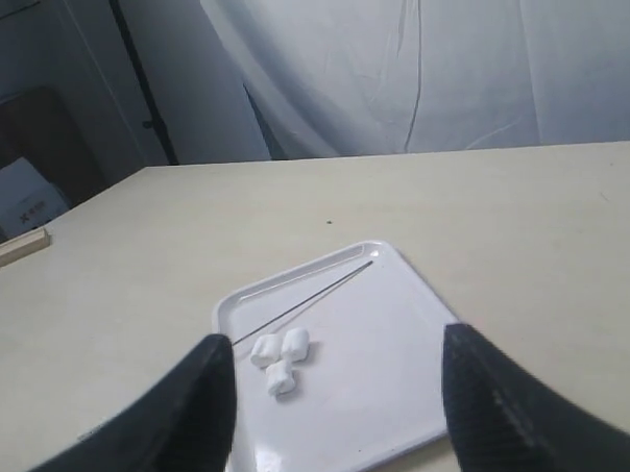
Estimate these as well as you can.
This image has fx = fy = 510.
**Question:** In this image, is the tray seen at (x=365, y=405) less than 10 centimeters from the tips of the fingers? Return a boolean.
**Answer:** False

